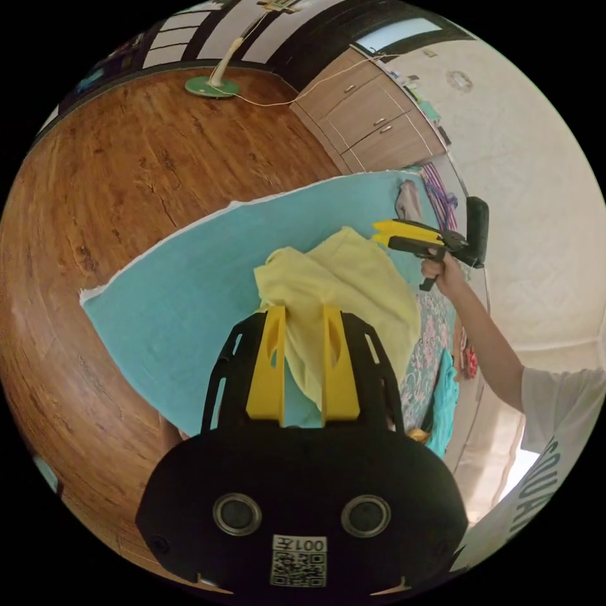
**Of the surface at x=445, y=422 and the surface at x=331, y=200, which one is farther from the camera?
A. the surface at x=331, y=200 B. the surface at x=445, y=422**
B

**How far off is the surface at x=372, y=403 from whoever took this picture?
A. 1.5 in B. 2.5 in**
B

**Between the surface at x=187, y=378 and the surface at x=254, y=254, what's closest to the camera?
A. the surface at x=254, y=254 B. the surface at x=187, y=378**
B

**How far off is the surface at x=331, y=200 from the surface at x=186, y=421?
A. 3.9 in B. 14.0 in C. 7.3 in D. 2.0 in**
B

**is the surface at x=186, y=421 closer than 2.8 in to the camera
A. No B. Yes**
A

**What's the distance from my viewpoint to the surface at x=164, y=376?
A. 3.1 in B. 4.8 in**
B

